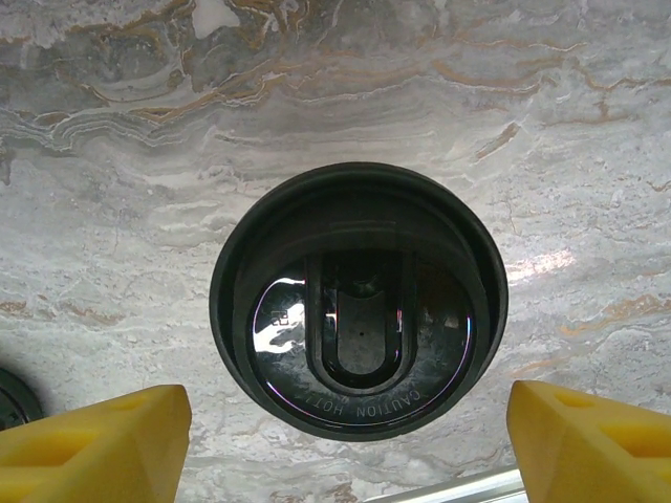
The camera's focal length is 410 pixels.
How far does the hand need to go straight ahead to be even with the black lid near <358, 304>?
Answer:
2.3cm.
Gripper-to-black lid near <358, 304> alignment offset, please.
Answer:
0.3cm to the right; 1.3cm up.
